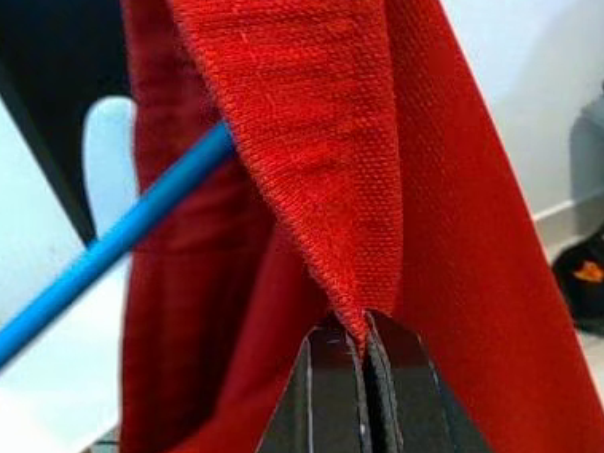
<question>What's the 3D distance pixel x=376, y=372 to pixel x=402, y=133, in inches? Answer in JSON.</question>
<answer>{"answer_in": 2.1}</answer>
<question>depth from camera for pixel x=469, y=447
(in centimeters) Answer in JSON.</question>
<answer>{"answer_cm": 7.6}</answer>
